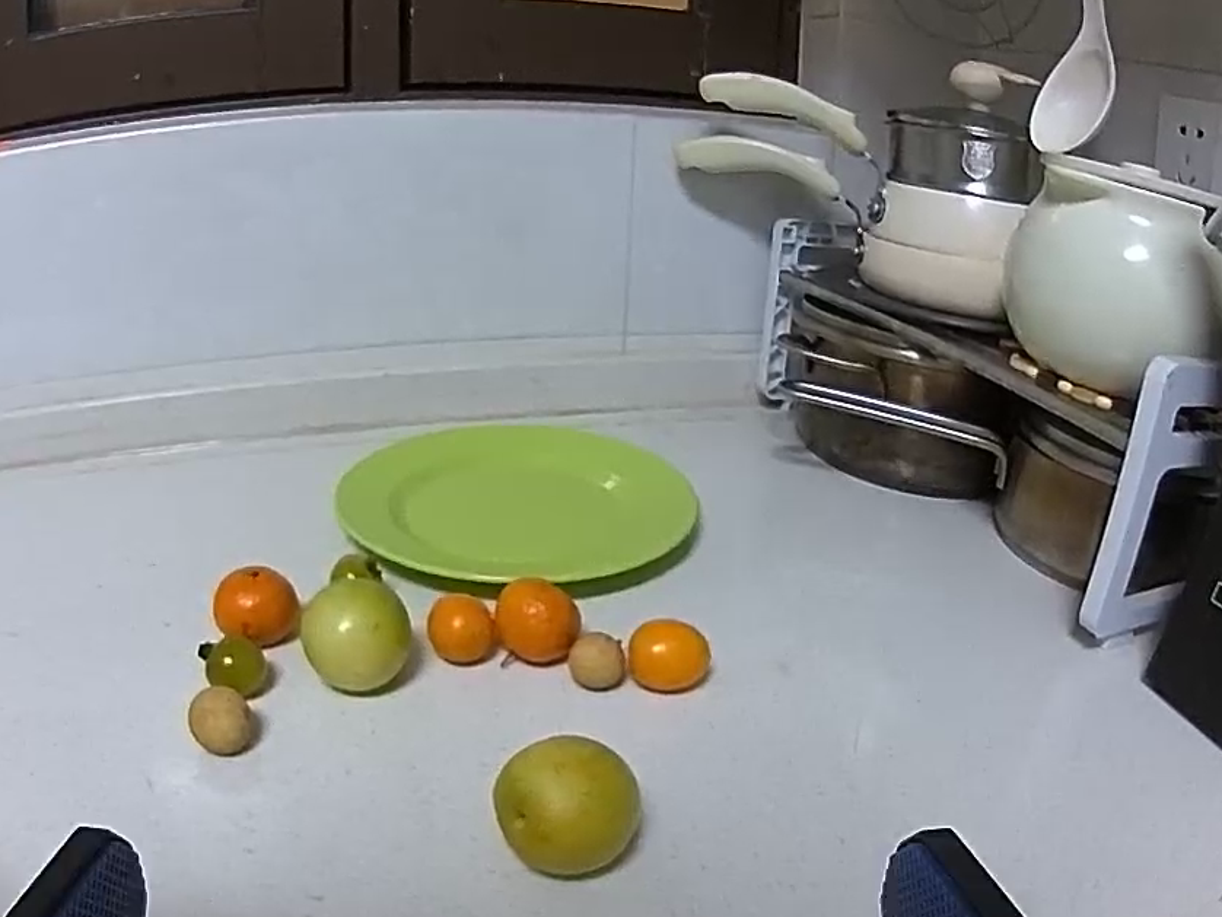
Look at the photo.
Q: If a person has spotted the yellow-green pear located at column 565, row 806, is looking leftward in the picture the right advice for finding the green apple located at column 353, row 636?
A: Yes.
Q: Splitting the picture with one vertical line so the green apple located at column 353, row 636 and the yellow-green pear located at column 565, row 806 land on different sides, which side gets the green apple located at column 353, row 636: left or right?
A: Left.
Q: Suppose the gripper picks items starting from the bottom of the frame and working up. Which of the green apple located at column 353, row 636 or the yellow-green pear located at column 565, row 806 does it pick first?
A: The yellow-green pear.
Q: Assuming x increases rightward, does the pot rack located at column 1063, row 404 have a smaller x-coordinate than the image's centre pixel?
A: No.
